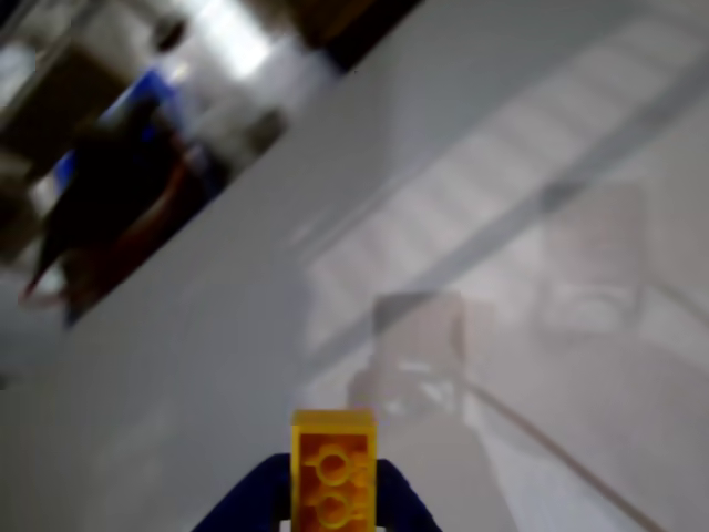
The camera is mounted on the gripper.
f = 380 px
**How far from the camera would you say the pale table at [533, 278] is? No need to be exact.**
22 cm

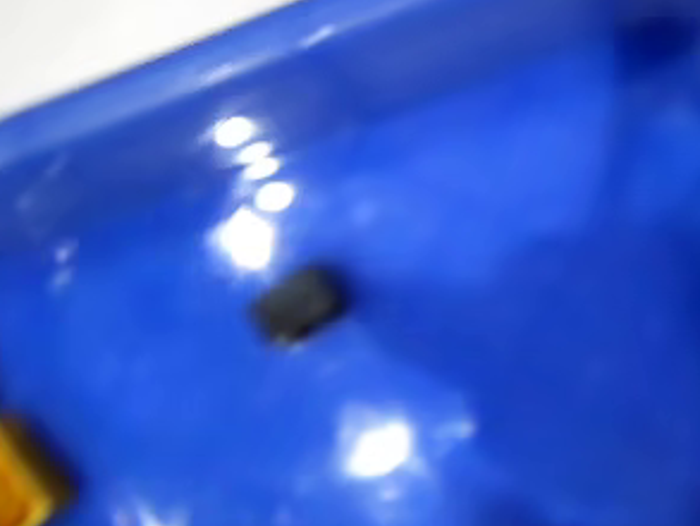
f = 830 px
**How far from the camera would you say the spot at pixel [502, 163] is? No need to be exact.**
18 cm

